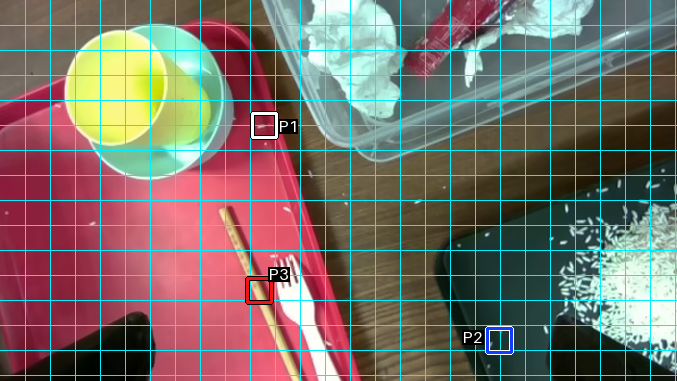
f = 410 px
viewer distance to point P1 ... 35 cm
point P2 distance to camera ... 31 cm
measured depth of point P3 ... 34 cm
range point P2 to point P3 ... 19 cm
